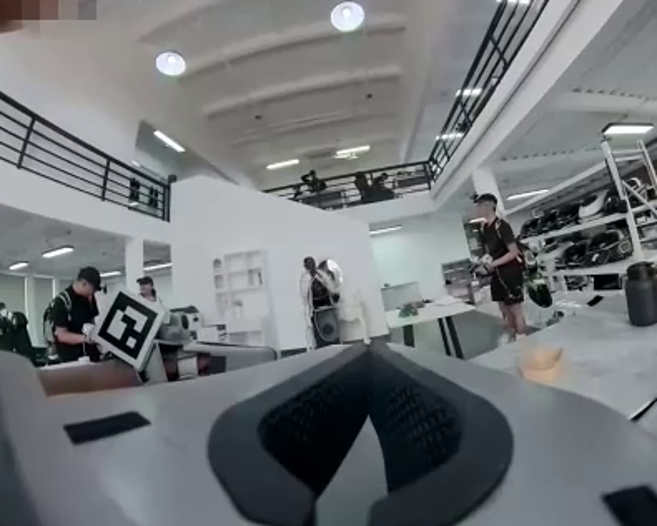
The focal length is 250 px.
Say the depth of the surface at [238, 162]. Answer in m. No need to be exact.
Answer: Around 7.93 m.
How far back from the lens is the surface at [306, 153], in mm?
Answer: 8562 mm, roughly.
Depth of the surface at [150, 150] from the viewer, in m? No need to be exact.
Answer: The depth is 6.31 m.
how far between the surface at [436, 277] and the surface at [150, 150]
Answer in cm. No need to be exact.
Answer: My estimate is 889 cm.
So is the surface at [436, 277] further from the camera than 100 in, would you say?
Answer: yes
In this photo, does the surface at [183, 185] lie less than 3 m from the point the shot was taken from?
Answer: no
